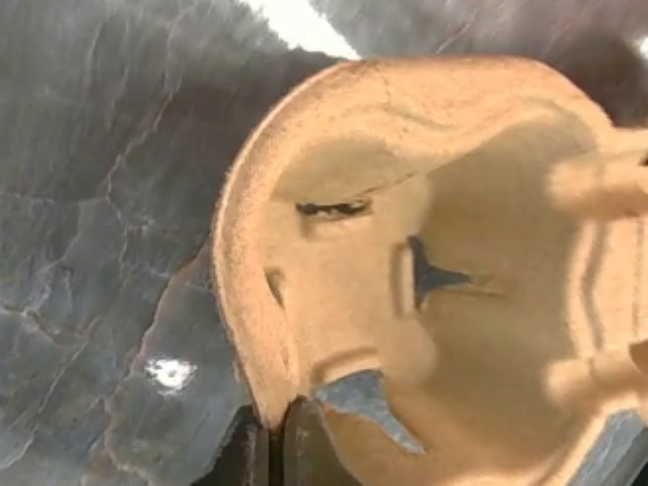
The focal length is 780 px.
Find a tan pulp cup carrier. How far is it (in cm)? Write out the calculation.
Position in the image: (585, 311)
Endpoints: (547, 65), (568, 482)
Size in pixels = sqrt((568 - 547)**2 + (482 - 65)**2) = 418 px
Actual size ~ 9.1 cm
Distance = focal length * actual size / size in pixels = 780 * 9.1 / 418 = 17.0 cm
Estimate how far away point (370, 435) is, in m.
0.178
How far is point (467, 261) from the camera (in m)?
0.190
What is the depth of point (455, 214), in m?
0.188
